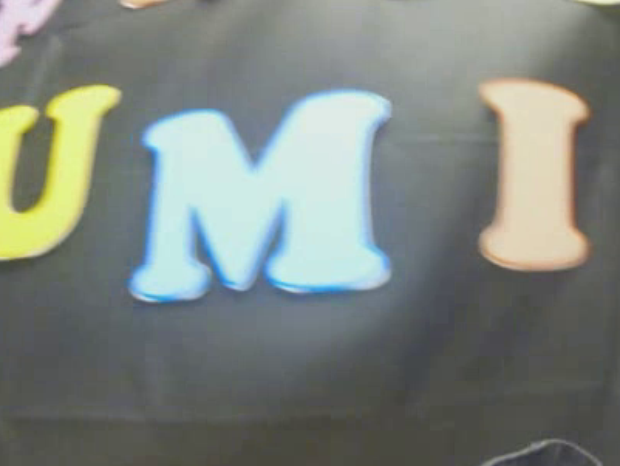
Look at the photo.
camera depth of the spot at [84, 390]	26.5 inches
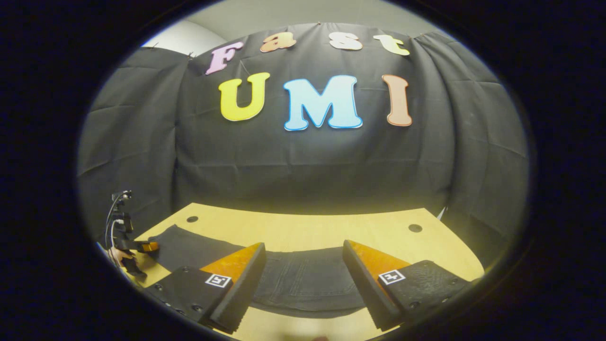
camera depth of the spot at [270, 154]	25.2 inches
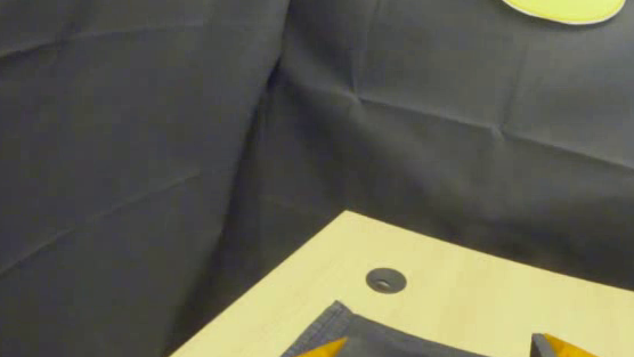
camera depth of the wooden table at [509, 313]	16.1 inches
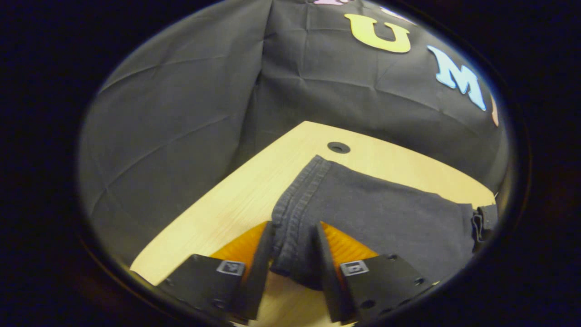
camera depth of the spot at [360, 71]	17.6 inches
